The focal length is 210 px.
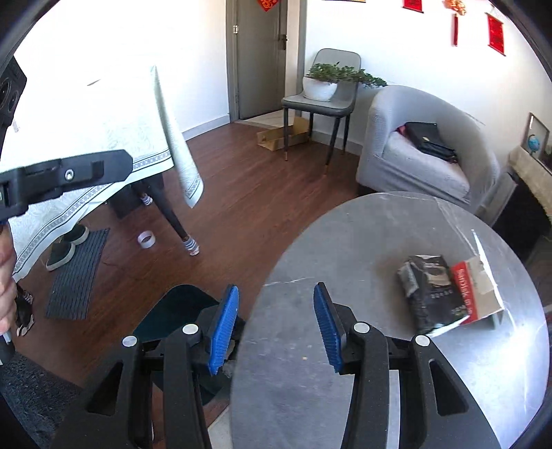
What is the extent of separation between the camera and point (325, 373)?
0.122m

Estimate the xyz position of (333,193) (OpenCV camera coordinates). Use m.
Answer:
(0.332, -0.223, 1.160)

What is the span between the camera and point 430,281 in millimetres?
144

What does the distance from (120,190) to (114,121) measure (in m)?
0.761

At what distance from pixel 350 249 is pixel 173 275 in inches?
30.20

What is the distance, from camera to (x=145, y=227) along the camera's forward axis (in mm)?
958

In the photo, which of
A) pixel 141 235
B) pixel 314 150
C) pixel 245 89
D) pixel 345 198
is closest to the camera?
pixel 141 235

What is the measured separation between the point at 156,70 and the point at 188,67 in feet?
5.226

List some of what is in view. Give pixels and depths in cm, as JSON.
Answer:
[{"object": "round bench", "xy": [345, 241], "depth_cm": 20.8}]

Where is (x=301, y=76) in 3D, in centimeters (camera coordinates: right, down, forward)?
(20.8, -127.3, 137.0)

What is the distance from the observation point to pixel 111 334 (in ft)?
1.835

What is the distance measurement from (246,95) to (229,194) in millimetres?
1589

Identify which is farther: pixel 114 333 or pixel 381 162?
pixel 381 162

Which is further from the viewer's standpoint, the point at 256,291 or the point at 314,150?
the point at 314,150

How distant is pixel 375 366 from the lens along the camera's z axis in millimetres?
53

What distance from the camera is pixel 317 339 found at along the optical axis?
0.141 m

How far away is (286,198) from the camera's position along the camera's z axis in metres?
1.117

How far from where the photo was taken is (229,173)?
4.252 ft
